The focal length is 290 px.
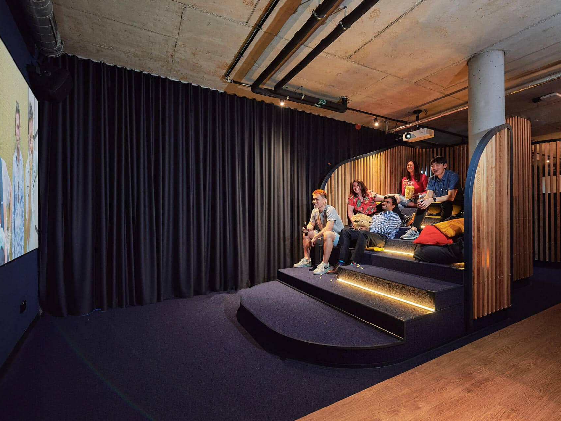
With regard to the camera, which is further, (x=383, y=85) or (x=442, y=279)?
(x=383, y=85)

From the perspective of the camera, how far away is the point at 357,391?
189 cm

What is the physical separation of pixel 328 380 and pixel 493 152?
2.61 metres

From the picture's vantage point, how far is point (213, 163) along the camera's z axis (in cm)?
437

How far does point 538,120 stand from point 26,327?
8605 mm

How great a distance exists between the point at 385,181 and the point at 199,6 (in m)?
4.53

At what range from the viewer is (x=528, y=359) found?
7.04 feet

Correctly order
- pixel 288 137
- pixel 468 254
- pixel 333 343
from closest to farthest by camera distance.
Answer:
1. pixel 333 343
2. pixel 468 254
3. pixel 288 137

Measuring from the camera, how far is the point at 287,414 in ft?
5.54

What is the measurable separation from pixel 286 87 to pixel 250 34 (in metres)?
1.39

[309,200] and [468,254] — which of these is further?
[309,200]

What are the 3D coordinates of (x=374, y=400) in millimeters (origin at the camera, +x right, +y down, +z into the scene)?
(582, 1170, 1771)

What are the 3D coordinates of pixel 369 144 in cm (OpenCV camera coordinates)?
(192, -142, 620)

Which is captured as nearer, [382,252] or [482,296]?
[482,296]

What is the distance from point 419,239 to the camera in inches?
124

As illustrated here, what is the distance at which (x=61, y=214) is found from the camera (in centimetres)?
336

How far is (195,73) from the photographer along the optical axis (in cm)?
394

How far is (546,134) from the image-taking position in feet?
22.2

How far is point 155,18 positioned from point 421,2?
251cm

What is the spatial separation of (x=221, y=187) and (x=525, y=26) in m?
4.03

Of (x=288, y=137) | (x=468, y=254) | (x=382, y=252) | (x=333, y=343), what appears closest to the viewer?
(x=333, y=343)

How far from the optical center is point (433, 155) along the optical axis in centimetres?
688

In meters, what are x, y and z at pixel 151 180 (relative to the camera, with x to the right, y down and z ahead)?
(-1.68, -0.40, 3.89)
